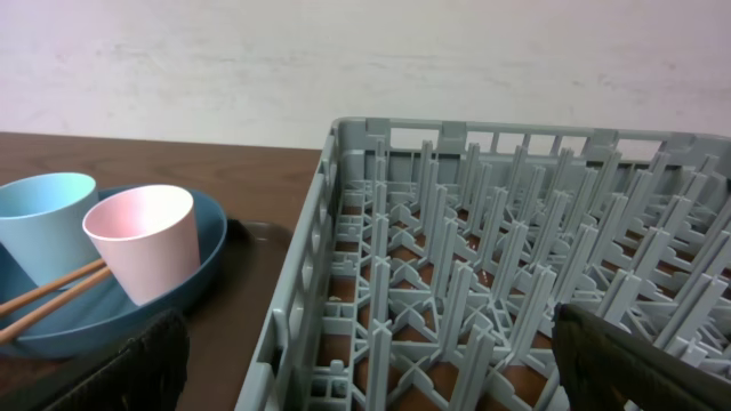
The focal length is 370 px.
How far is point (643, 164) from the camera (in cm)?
44.2
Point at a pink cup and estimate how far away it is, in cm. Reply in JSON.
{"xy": [122, 226], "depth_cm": 29.8}
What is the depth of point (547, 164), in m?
0.419
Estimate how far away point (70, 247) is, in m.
0.296
